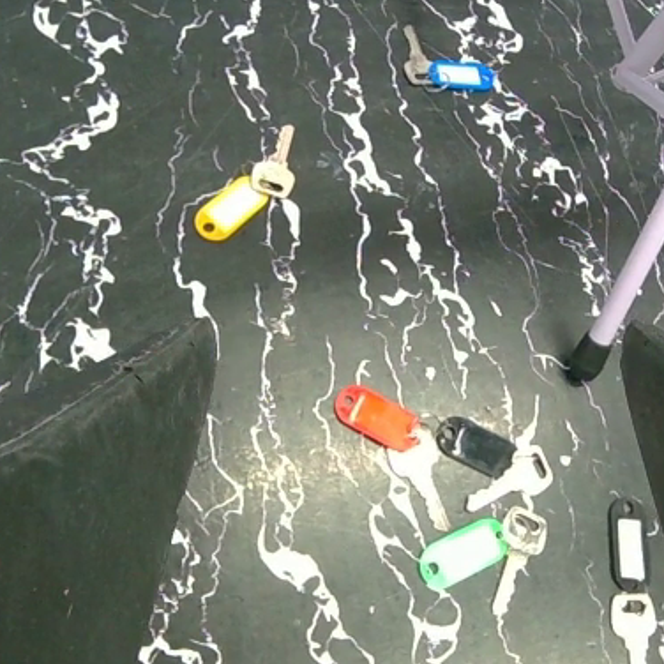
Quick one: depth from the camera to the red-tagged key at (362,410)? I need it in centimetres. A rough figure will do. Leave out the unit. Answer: 37
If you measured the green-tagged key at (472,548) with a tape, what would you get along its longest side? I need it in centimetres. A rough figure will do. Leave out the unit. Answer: 5
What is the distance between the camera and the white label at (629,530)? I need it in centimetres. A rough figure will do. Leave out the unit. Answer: 38
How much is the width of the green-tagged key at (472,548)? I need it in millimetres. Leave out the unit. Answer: 22
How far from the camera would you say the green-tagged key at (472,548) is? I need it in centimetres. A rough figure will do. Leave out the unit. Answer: 35
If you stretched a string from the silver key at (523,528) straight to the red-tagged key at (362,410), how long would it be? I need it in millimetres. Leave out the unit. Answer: 106
